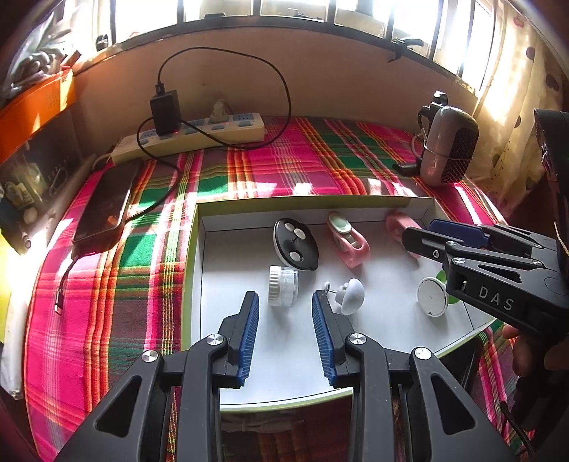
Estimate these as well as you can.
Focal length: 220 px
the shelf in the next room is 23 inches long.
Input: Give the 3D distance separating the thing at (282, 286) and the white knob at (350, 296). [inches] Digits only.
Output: 1.8
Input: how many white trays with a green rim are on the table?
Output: there is one white tray with a green rim.
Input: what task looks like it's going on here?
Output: it looks like a gripper is being used to handle or sort small objects in a tray.
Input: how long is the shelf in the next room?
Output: the shelf in the next room is 23 inches long.
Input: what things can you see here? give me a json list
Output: ["white tray with a green rim", "plaid tablecloth", "black gripper fingers", "small objects in the tray", "dark phone-like device", "black cable", "curtain", "window"]
